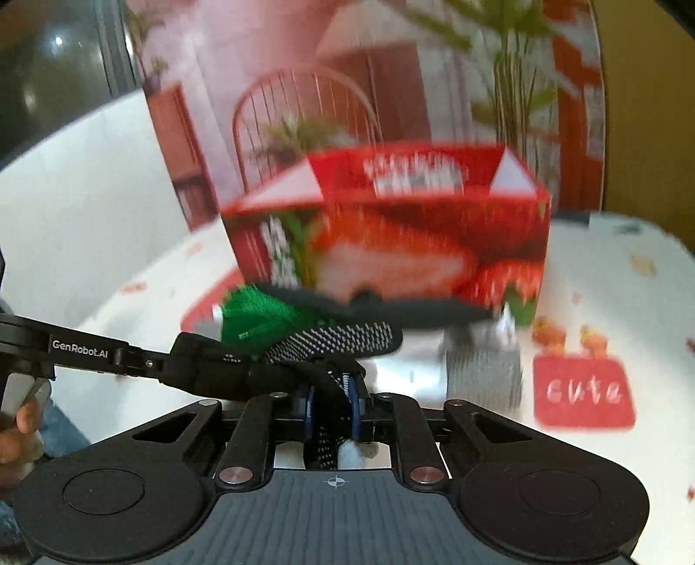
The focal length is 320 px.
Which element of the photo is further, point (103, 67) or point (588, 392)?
point (103, 67)

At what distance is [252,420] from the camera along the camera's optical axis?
0.080 metres

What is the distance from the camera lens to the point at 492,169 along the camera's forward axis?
38.6cm

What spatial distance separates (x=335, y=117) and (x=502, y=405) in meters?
0.694

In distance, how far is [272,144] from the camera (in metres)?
0.771

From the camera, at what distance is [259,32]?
1.884 ft

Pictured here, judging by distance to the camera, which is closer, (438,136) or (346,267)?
(346,267)

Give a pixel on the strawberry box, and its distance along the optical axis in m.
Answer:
(391, 244), 0.268 m

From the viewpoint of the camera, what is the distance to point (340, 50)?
55.4 centimetres

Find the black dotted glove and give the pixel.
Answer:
(335, 341)

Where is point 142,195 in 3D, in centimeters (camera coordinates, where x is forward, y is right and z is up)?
(108.7, -75.4, 42.4)

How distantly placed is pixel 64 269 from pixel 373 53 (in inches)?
49.75

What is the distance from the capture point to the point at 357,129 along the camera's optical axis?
666mm

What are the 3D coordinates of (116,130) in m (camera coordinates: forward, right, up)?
(0.921, -0.835, 0.662)

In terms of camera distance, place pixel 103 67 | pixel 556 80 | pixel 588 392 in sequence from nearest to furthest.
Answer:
1. pixel 588 392
2. pixel 556 80
3. pixel 103 67

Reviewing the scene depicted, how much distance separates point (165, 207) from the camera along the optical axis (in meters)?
1.125

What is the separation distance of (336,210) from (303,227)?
0.038 metres

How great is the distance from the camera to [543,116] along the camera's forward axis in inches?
18.46

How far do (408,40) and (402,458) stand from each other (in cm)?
72.5
